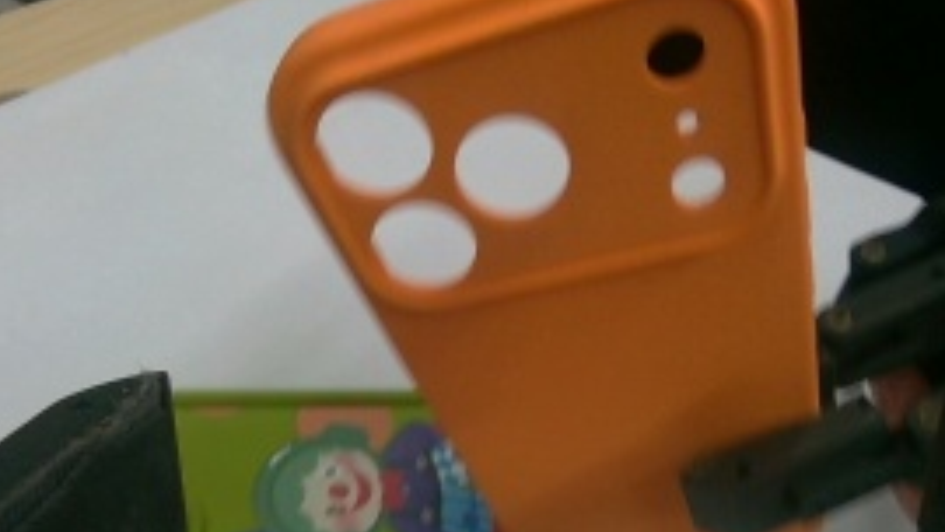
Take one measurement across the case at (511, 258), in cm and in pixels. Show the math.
Real size ≈ 7.3 cm
Endpoints: (352, 270), (809, 237)
Apparent size = sqrt((809 - 352)^2 + (270 - 237)^2) = 458 px
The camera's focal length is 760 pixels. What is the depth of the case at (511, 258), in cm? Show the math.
Distance = focal length * real size / apparent size = 760 * 7.3 / 458 = 12.1 cm
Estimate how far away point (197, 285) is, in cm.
27.8
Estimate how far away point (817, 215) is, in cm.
37.0
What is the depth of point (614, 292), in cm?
12.8
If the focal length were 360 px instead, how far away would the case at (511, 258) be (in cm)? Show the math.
Distance = focal length * real size / apparent size = 360 * 7.3 / 458 = 5.7 cm
